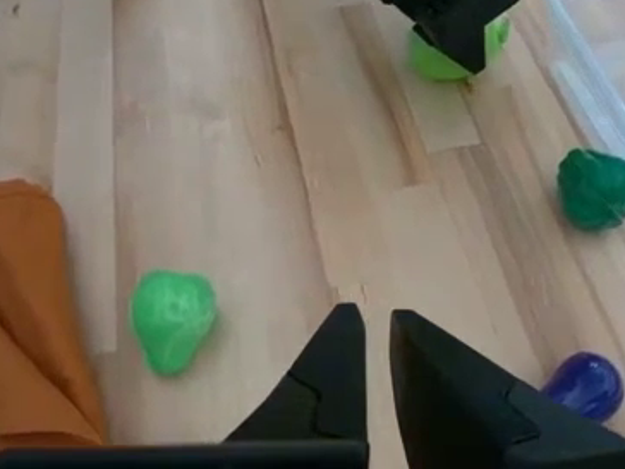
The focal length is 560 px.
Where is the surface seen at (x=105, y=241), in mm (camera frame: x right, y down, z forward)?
(-145, 5, 390)

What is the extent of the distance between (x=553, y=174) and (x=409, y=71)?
0.143 m

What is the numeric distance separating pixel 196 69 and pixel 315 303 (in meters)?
0.237

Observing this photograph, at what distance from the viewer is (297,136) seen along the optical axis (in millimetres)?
430

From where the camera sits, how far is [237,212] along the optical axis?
39.8 cm

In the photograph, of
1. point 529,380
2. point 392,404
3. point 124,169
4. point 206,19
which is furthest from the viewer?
point 206,19

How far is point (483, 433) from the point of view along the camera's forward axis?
6.2 cm

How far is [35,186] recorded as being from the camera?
0.387 metres

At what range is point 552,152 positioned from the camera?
1.345 feet

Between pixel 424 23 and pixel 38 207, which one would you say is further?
pixel 38 207

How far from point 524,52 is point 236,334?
33.0 centimetres

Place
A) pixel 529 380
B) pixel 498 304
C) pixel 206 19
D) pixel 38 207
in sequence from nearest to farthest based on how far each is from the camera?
pixel 529 380 < pixel 498 304 < pixel 38 207 < pixel 206 19

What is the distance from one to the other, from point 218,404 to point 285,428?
284 mm

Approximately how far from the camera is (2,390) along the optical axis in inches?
12.25

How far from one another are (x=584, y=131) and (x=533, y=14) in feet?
0.438

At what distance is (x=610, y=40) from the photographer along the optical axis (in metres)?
0.464

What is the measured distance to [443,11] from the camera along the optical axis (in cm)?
33.4

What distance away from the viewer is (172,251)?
1.259ft

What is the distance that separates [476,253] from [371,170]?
0.317 feet

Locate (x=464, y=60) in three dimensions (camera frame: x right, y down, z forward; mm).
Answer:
(110, -125, 403)

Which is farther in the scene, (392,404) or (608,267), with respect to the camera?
(608,267)

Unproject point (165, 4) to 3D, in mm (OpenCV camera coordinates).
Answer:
(-136, -213, 517)

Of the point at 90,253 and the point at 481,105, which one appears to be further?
the point at 481,105
